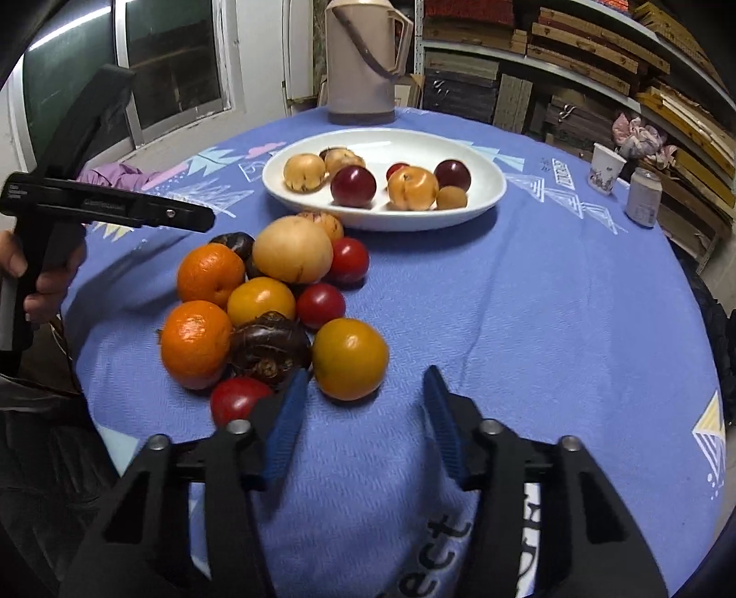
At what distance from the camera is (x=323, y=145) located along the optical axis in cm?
33.8

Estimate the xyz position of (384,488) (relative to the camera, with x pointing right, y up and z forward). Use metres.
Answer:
(0.009, -0.081, 0.104)

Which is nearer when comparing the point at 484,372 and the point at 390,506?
the point at 390,506

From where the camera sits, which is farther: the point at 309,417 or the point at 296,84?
the point at 296,84

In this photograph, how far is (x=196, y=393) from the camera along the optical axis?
13.2 cm

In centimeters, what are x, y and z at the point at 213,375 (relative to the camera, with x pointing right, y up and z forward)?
(-7.3, -3.6, 12.2)

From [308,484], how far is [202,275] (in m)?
0.127

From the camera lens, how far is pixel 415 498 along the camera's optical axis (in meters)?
0.101

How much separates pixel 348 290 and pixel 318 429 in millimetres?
96

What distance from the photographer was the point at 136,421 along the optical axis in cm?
11.3

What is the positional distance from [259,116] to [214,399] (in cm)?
166.2

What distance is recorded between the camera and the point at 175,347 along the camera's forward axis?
0.112m

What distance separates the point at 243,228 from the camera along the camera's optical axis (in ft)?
0.806

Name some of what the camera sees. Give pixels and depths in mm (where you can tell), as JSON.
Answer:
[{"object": "can", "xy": [643, 198]}, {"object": "yellow-orange fruit", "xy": [351, 358], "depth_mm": 119}, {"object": "beige thermos jug", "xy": [364, 60], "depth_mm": 411}, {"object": "white oval plate", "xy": [488, 182], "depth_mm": 265}, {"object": "paper cup", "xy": [606, 168]}]

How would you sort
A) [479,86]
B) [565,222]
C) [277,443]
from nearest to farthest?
[277,443] < [565,222] < [479,86]

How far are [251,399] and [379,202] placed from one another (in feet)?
0.684

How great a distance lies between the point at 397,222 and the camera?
19.5 cm

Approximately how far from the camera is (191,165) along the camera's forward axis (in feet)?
1.303
